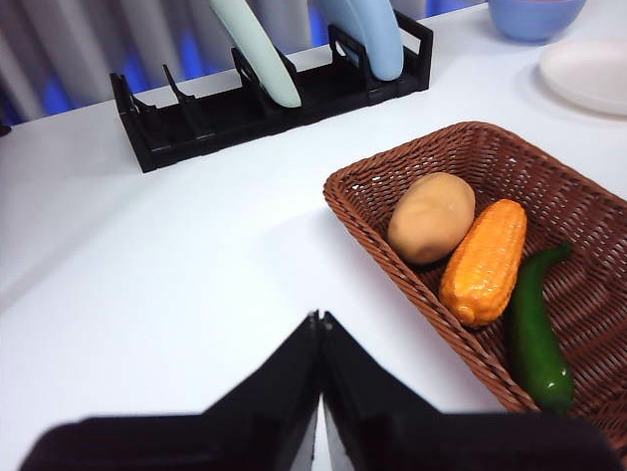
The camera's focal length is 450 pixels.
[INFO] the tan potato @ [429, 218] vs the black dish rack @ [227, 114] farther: The black dish rack.
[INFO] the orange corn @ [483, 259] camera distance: 32.3 cm.
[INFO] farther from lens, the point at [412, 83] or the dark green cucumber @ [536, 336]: The point at [412, 83].
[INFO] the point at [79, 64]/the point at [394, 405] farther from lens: The point at [79, 64].
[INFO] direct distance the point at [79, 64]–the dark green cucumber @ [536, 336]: 68.1 cm.
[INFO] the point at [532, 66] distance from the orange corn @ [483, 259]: 47.7 cm.
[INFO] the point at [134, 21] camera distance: 66.3 cm.
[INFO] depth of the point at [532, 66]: 66.4 cm.
